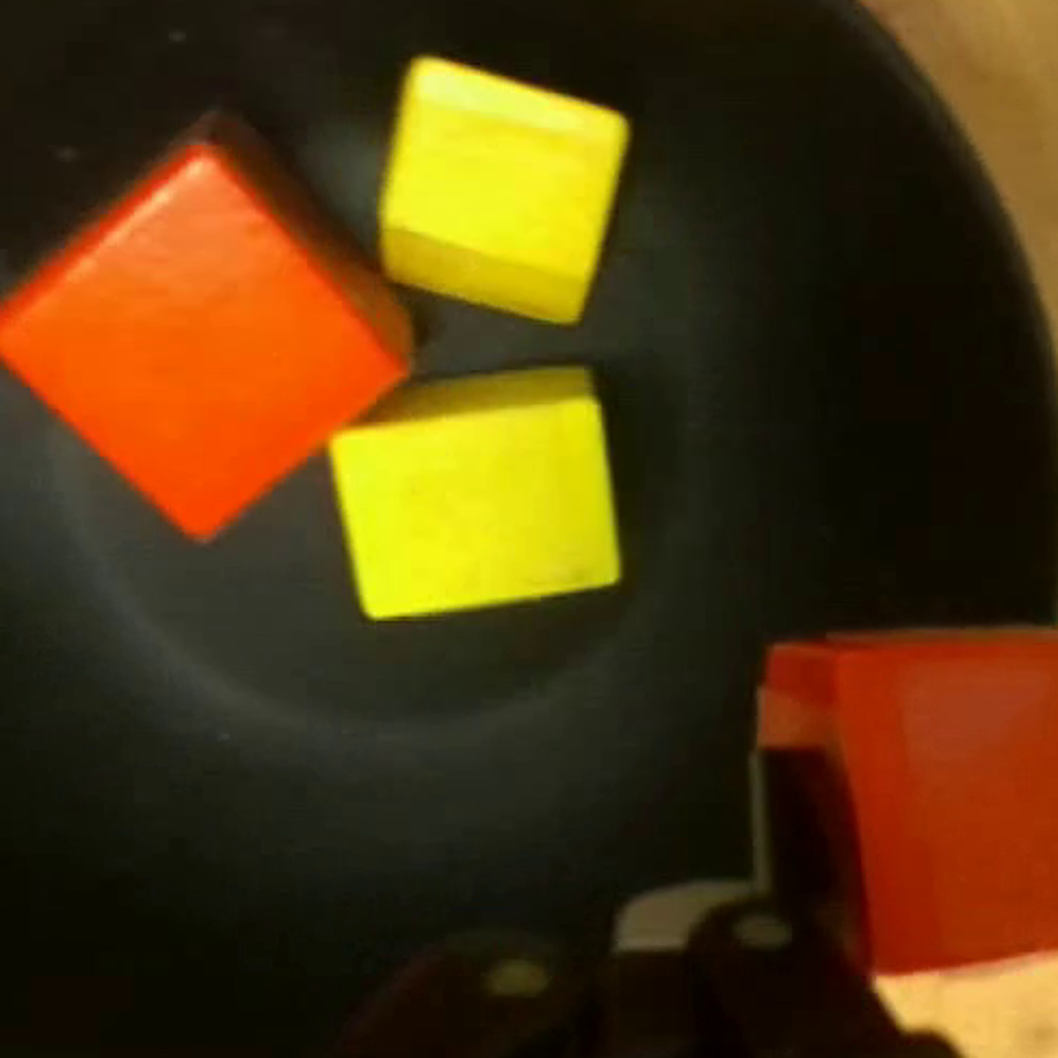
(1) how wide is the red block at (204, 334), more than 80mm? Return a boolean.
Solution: False
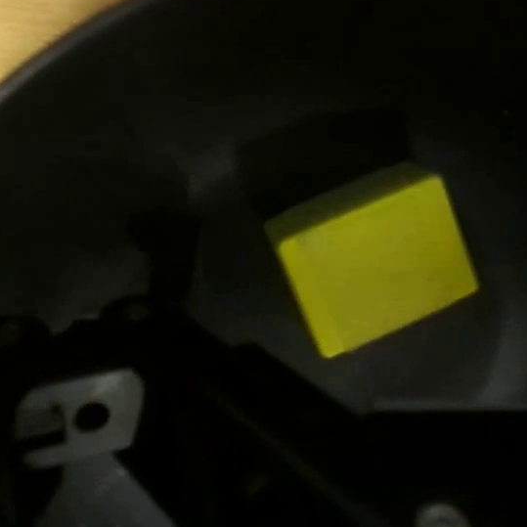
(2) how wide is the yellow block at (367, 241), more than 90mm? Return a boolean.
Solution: False
